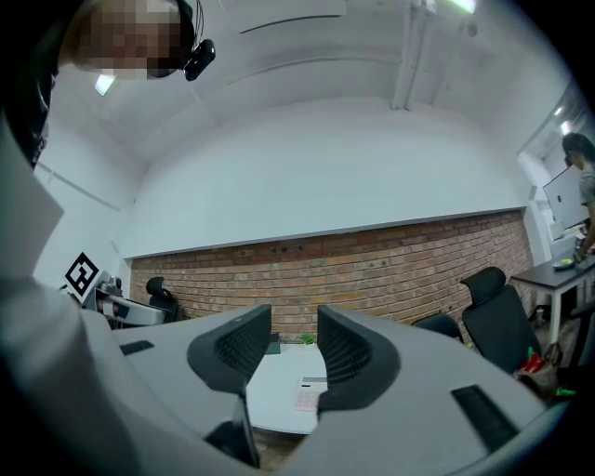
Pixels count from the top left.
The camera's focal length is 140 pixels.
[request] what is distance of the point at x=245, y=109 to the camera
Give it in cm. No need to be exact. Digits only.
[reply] 141
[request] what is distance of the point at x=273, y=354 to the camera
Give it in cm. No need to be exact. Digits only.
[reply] 65
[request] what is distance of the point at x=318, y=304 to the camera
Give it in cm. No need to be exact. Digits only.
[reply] 86
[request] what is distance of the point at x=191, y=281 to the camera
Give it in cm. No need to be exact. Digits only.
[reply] 109
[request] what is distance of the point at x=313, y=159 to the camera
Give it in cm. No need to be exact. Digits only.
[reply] 104
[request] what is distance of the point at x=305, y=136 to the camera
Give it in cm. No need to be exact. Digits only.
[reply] 115
